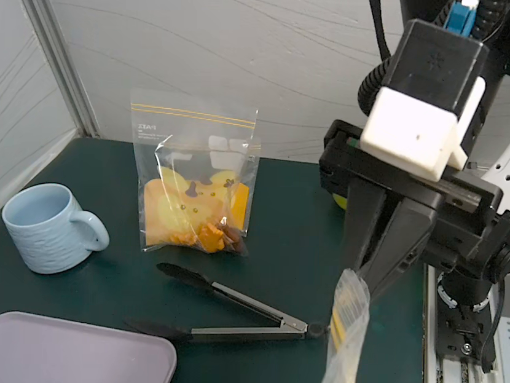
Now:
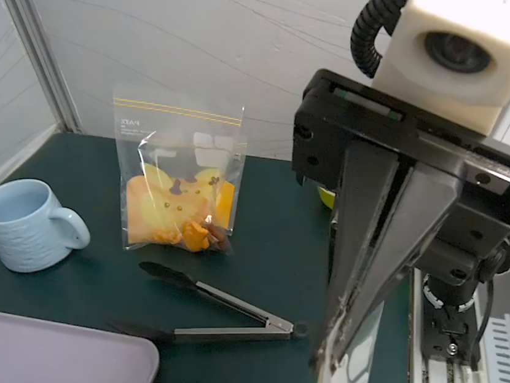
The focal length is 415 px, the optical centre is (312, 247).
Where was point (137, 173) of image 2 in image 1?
[154, 176]
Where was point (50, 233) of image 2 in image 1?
[71, 235]
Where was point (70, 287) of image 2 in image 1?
[91, 287]
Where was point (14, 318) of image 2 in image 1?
[37, 318]
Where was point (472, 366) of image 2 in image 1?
[486, 367]
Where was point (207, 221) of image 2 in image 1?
[222, 222]
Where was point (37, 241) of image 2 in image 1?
[59, 244]
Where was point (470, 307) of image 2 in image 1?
[485, 307]
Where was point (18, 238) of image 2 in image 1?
[41, 241]
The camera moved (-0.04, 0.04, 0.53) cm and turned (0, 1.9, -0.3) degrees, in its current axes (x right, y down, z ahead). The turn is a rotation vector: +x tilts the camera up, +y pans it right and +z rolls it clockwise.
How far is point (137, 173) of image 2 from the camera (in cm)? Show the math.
Match in image 1: (154, 176)
Lens distortion: small
With the camera's turn undone = (154, 176) rotated by (0, -1.9, 0.3) degrees = (138, 174)
Parallax in x = 138 - 137 = 1 px, too small to triangulate
Depth by eye: about 59.8 cm
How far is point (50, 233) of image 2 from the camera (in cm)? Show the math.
Match in image 1: (71, 235)
Lens distortion: small
With the camera's turn undone = (71, 235) rotated by (0, -1.9, 0.3) degrees = (52, 233)
Parallax in x = 52 - 50 = 2 px, too small to triangulate
Depth by eye: about 57.5 cm
